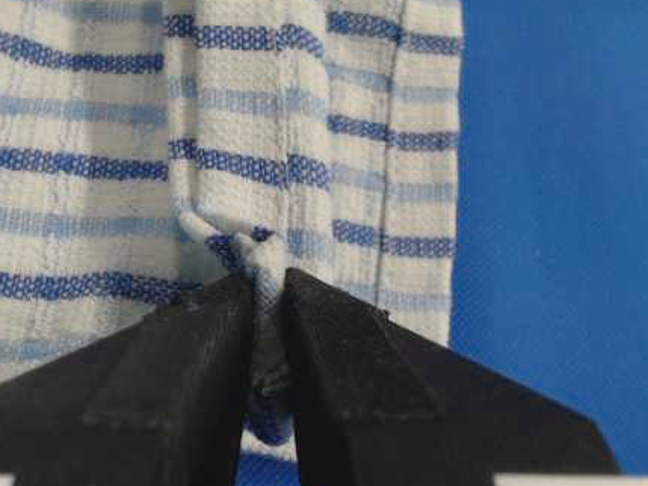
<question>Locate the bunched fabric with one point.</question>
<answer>(21, 101)</answer>
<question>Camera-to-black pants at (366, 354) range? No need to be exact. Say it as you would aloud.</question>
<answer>no black pants in this image</answer>
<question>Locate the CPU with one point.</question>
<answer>can't see any CPU</answer>
